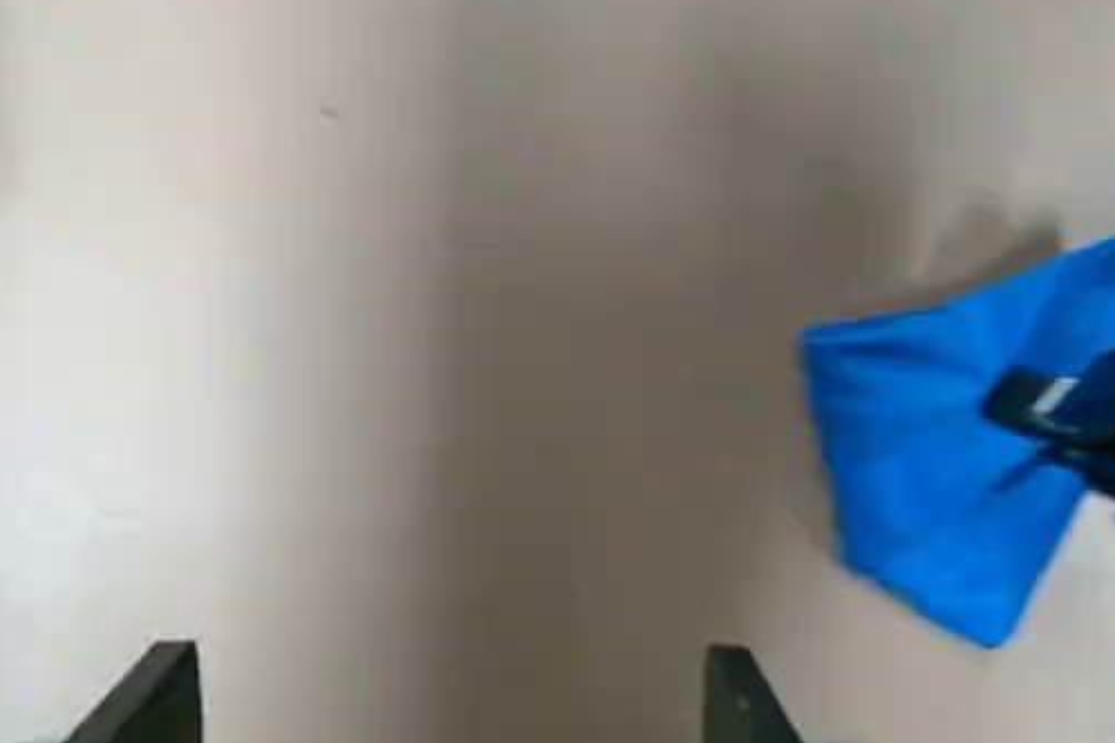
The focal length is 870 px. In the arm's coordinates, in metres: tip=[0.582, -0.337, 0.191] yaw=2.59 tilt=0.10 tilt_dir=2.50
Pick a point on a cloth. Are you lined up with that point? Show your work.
Cloth: at (954, 520)
Going straight down, the gripper lands at: (440, 439)
Offset right in the image ~ 0.211 m
Offset up in the image ~ -0.037 m
Image right, in the arm's axes = (cos(yaw), sin(yaw)) = (cos(2.59), sin(2.59)) = (-0.852, 0.524)
Image up, in the arm's axes = (-sin(yaw), cos(yaw)) = (-0.524, -0.852)
Move = offset right * image right + offset up * image up = 0.211 * (-0.852, 0.524) + (-0.037) * (-0.524, -0.852) = (-0.160, 0.142) m
Goal = tip + move = (0.582, -0.337) + (-0.160, 0.142) = (0.422, -0.195) m
Length of the move = sqrt((-0.160)**2 + 0.142**2) = 0.214 m
Lined up (within 0.02 m)? 0.214 >= 0.02, so no
